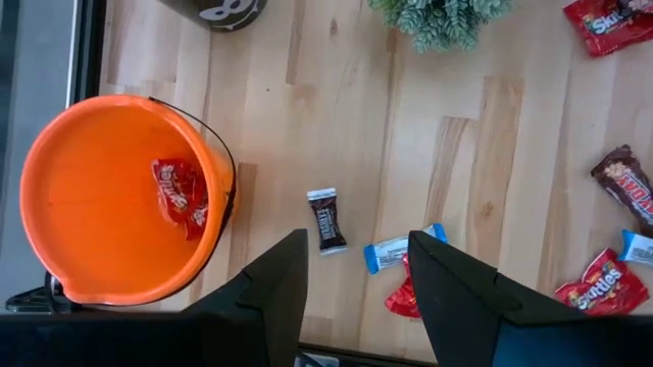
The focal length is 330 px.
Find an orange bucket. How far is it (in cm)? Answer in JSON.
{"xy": [118, 255], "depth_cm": 30.6}
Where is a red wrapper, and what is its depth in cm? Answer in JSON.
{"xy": [608, 294], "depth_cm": 34.4}
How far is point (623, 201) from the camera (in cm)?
33.9
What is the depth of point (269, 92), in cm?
38.0
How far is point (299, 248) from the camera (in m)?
0.09
